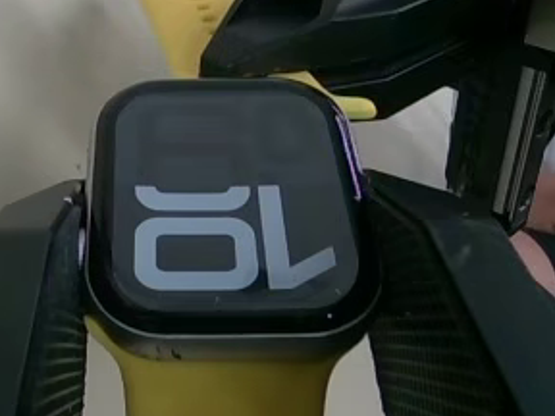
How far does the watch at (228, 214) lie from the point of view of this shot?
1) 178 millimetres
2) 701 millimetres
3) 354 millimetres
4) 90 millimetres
4

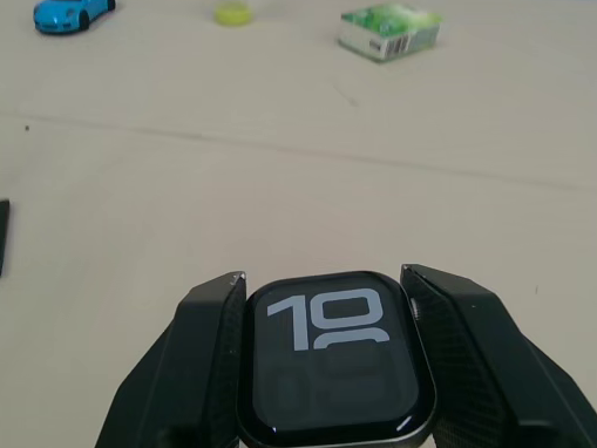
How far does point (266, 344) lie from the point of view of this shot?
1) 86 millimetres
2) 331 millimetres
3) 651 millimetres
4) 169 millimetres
1

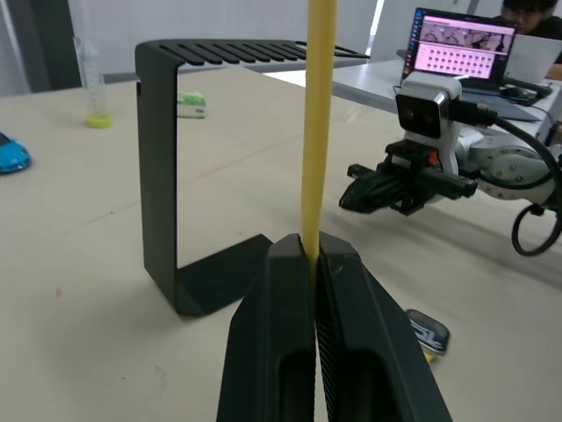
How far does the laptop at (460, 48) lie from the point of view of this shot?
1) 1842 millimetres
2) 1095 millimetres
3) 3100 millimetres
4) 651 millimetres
2

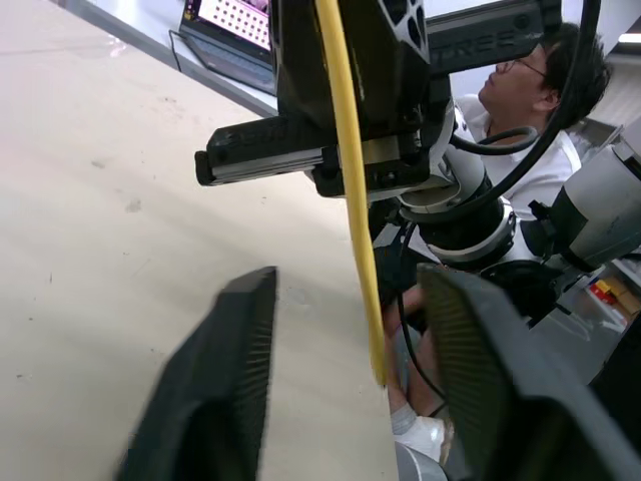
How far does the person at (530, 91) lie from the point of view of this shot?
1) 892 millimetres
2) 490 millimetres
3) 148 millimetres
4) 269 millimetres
1

